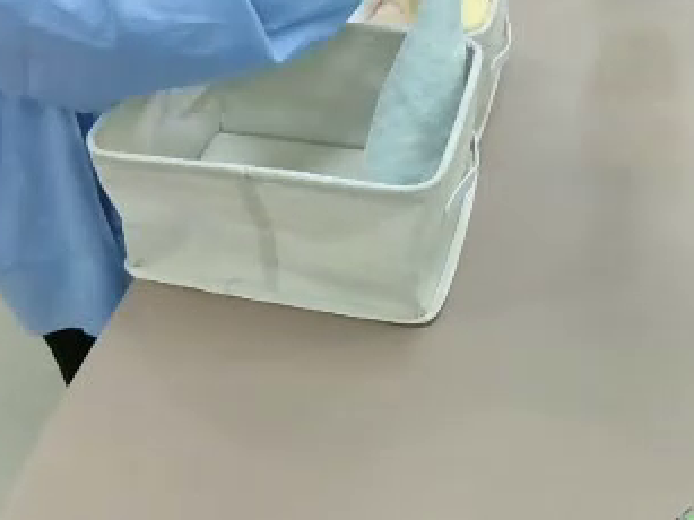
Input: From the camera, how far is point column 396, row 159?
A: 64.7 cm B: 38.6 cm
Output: A
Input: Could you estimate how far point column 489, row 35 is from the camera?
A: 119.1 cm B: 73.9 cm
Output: B
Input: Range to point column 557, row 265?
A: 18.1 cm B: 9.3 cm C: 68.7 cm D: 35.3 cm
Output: C
